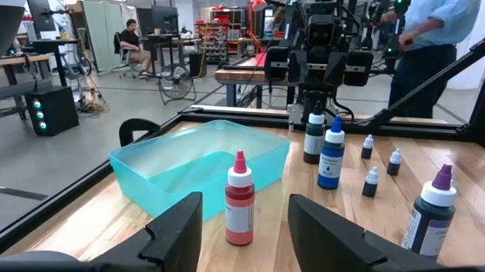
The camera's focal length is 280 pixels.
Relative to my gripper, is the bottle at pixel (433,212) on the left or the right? right
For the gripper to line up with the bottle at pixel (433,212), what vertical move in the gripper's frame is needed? 7.6 cm down
